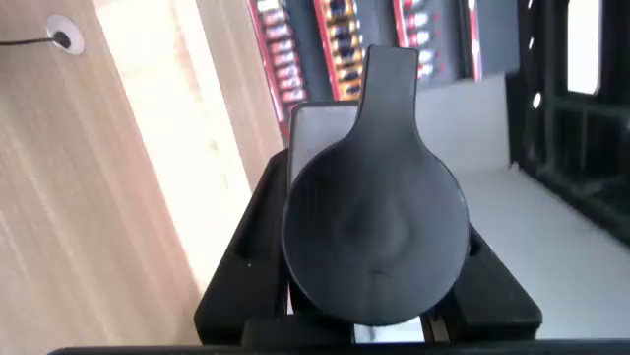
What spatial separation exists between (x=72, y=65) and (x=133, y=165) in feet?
0.610

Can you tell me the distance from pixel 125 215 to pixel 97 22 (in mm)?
339

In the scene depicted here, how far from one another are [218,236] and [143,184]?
0.572 feet

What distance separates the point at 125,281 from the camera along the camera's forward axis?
546 mm

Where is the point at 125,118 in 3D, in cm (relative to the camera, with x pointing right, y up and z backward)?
(-34.9, 10.0, -59.0)

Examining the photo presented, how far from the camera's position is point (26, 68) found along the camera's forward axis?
431mm

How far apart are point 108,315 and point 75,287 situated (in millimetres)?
79

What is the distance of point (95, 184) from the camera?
513 mm

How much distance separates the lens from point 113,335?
0.508m

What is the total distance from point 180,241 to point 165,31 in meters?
0.405

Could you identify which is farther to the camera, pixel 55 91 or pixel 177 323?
pixel 177 323

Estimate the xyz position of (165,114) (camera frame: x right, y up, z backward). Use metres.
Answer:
(-0.275, 0.107, -0.592)

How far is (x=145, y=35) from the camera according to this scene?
0.558 m

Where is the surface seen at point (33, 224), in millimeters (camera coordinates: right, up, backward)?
(-367, -68, -415)

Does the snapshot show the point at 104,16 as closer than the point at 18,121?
No

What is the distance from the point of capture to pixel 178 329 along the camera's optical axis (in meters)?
0.653

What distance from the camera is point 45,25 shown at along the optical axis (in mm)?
466

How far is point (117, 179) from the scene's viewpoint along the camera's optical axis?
1.829 ft

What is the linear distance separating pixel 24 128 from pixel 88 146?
3.65 inches

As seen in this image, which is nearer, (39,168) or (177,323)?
(39,168)

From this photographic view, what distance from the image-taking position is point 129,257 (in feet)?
1.842
